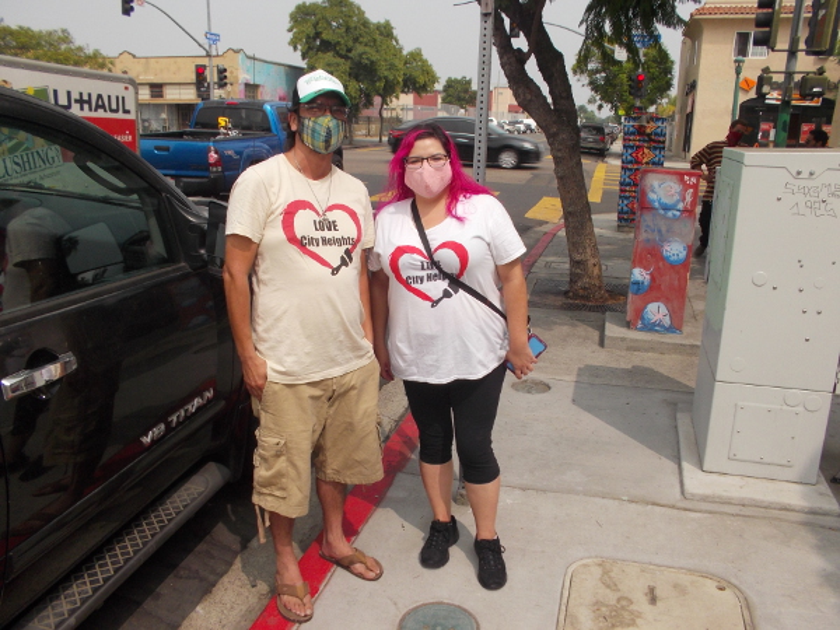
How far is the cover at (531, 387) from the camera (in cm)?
458.7
